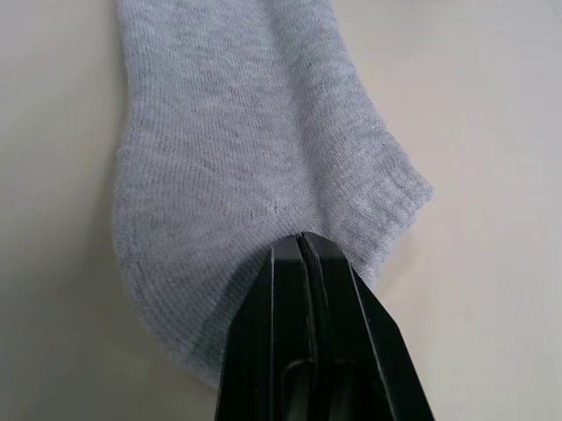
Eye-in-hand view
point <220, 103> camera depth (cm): 10.8
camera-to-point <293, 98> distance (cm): 11.4
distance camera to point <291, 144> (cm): 10.8
